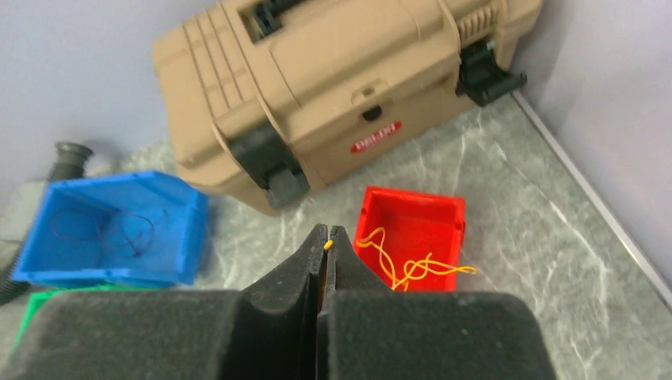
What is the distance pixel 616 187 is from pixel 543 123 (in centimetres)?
14.4

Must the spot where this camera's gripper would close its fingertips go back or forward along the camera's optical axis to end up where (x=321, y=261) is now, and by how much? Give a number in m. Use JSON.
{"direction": "back", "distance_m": 0.049}

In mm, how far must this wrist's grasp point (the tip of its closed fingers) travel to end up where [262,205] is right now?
355

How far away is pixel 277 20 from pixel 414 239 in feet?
1.062

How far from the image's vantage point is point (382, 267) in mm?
461

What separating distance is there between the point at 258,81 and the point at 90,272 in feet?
1.124

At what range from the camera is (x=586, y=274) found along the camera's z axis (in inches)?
15.81

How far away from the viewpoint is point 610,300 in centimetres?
38.5

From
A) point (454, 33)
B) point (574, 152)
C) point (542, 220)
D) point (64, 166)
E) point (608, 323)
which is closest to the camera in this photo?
point (454, 33)

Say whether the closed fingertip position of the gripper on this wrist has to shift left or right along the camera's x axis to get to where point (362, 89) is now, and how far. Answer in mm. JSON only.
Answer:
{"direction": "right", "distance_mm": 27}

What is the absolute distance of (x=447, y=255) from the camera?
0.447 m

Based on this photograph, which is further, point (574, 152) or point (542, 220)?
point (574, 152)

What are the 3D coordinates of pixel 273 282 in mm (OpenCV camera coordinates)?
(-17, 23, 84)

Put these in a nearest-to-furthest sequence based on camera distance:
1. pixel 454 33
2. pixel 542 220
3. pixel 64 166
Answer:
pixel 454 33 → pixel 542 220 → pixel 64 166

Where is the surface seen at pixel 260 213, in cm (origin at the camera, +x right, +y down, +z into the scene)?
(-13.1, 4.0, 55.1)

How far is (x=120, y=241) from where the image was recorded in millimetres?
596

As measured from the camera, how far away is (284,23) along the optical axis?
392 millimetres

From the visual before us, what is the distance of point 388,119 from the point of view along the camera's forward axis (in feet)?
1.455

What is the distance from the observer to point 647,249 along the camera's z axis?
41.3cm

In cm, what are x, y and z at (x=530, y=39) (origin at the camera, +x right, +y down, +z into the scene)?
(26.2, -20.8, 47.4)

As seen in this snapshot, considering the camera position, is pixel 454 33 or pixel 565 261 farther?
pixel 565 261

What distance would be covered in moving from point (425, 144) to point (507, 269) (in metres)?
0.209

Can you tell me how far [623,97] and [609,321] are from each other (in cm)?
24.5

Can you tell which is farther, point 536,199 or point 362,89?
point 536,199

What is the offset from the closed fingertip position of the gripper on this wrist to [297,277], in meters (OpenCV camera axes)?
(-0.006, 0.004, -0.062)

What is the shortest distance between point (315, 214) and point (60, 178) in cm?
43.8

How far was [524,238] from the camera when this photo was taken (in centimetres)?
43.5
